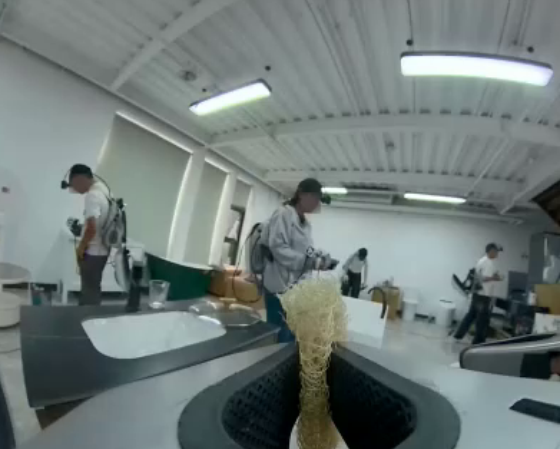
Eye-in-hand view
nearer item, point <328, 82> vs point <450, 144> = point <328, 82>
camera-to-point <227, 349> distance (cm) = 59
camera range to point <115, 290> (cm) = 241
point <354, 207> distance from viewpoint (cm) = 495
point <390, 91> distance from viewpoint (cm) = 195
point <450, 144> to point <328, 82> straight line (cm) = 193
camera range to point <374, 217> (cm) = 481
measured distance point <354, 207> to point <374, 217> (cm) = 53
